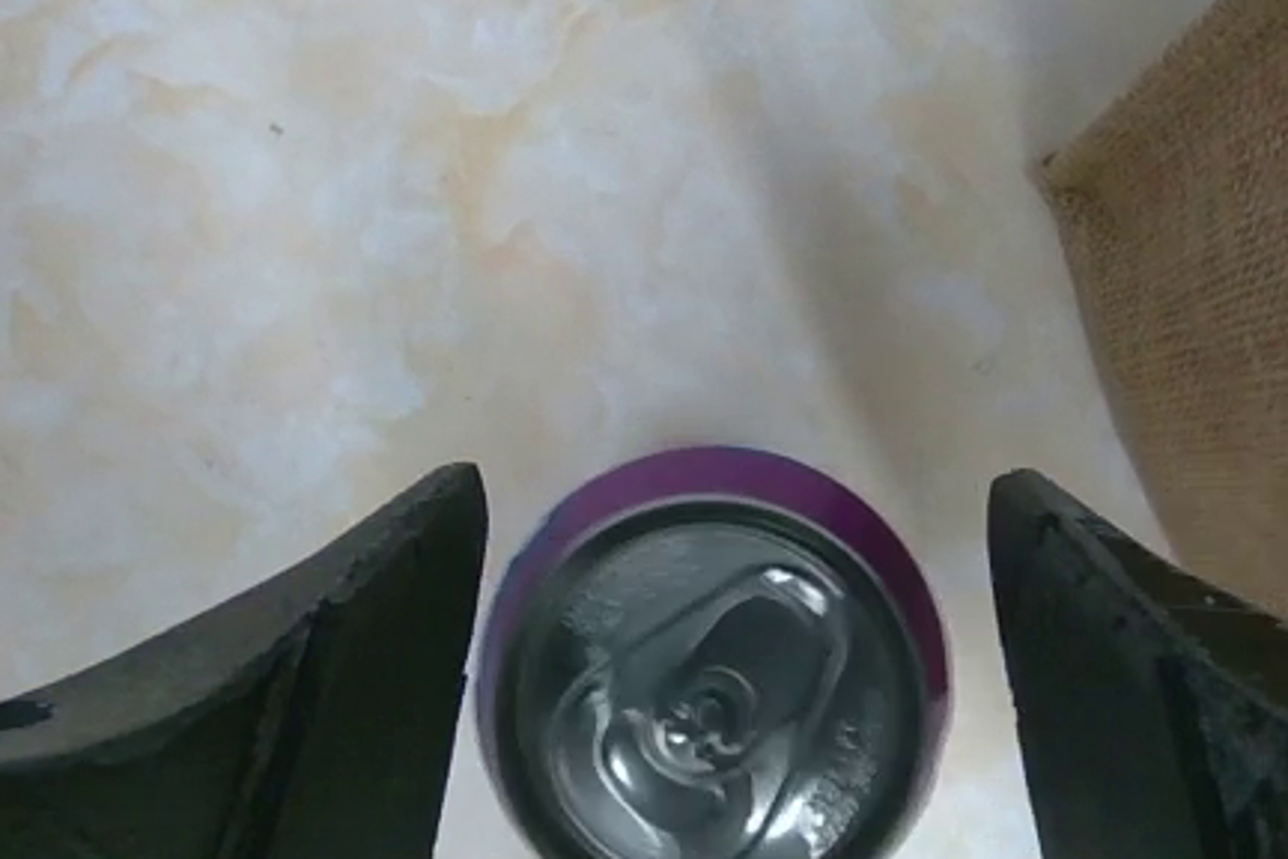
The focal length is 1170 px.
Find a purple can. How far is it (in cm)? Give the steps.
Pixel: (711, 669)
Edges: (544, 857), (881, 520)
Size in pixels = √((881 - 544)² + (857 - 520)²) = 477 px
True size ≈ 6.0 cm
Distance = focal length × true size / size in pixels = 1170 × 6.0 / 477 = 14.7 cm
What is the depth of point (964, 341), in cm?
26.0
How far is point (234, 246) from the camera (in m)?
0.268
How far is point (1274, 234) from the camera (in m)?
0.172
